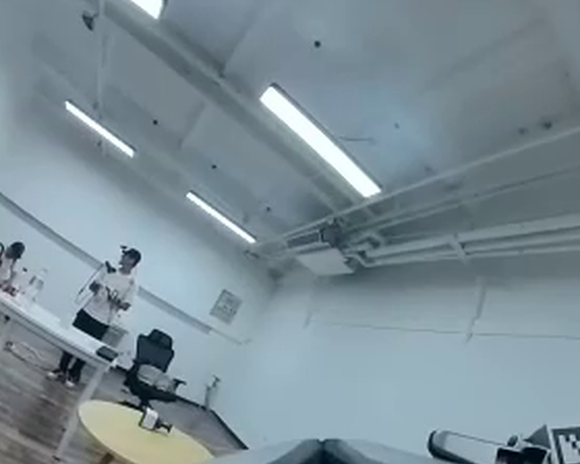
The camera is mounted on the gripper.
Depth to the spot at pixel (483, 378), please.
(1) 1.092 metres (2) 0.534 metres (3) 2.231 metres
3

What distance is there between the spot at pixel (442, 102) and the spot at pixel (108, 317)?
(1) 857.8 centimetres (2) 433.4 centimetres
2

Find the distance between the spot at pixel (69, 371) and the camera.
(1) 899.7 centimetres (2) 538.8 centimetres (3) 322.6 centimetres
3

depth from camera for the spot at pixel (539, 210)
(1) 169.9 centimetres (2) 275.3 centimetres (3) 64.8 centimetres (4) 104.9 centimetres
2

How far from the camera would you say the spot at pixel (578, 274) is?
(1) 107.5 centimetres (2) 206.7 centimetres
2

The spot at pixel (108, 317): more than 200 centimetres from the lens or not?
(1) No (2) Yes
2

